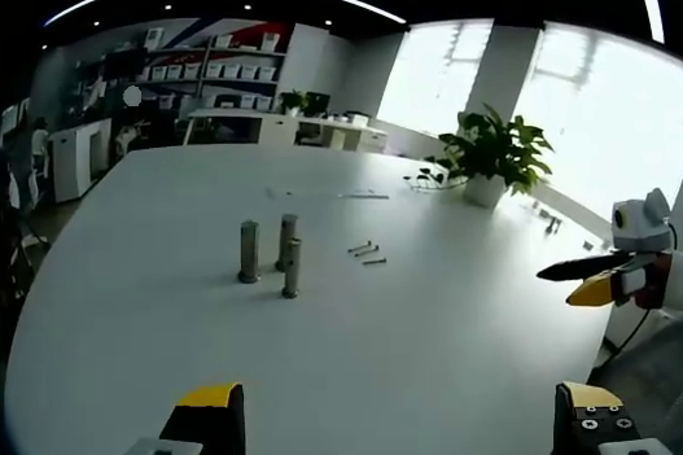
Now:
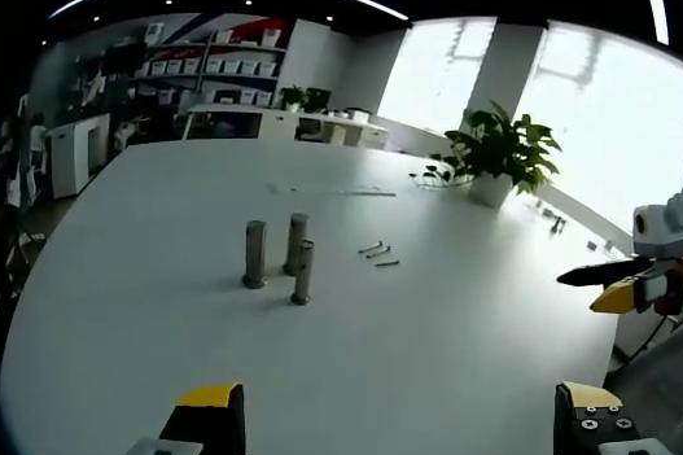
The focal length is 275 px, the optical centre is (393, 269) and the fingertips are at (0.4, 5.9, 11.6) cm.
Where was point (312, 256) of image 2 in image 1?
[299, 253]
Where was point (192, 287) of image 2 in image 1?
[191, 283]
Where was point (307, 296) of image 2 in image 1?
[297, 290]
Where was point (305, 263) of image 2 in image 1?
[292, 259]
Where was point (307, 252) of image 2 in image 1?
[295, 248]
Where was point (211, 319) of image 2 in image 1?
[208, 312]
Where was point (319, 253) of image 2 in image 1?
[305, 249]
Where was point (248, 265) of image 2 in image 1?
[242, 262]
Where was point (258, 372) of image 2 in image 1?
[252, 366]
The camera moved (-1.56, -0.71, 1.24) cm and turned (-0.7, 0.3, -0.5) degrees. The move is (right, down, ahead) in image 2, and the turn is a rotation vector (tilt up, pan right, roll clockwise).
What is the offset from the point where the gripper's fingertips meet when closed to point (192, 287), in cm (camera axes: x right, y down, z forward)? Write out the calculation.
Match in image 1: (191, 283)
Lens distortion: too large to triangulate
Depth by eye ≈ 21.6 cm
Right of the camera ≈ -19.7 cm
Down from the camera ≈ 1.7 cm
Offset = (right, down, depth) - fingertips = (-19.7, 1.7, 21.6) - (0.4, 5.9, 11.6) = (-20.1, -4.2, 10.0) cm
Between the fingers? no
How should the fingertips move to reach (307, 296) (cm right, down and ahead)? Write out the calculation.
Match in image 1: (297, 290)
Lens distortion: too large to triangulate
Depth by eye ≈ 25.5 cm
Right of the camera ≈ -8.2 cm
Down from the camera ≈ 2.6 cm
Offset = (right, down, depth) - fingertips = (-8.2, 2.6, 25.5) - (0.4, 5.9, 11.6) = (-8.6, -3.3, 13.9) cm
Between the fingers? no
